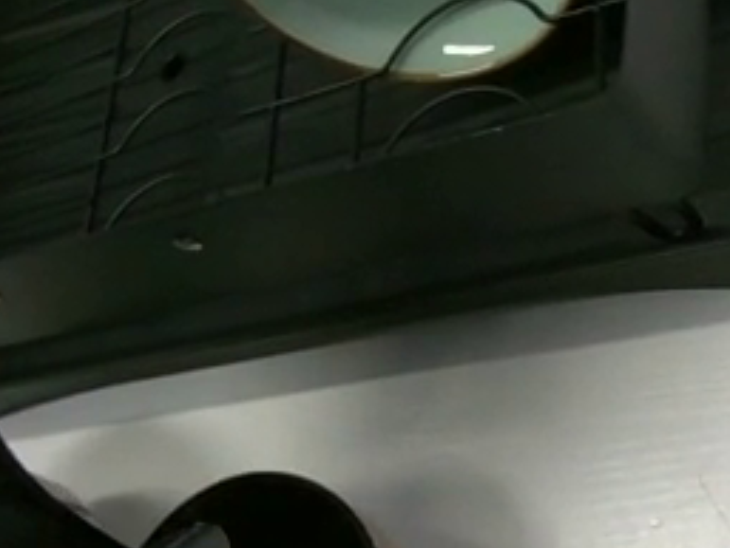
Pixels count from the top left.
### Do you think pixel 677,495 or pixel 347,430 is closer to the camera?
pixel 677,495

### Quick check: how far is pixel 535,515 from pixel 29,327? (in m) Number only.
0.206

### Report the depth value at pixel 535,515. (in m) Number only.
0.353

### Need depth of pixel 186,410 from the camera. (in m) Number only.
0.472

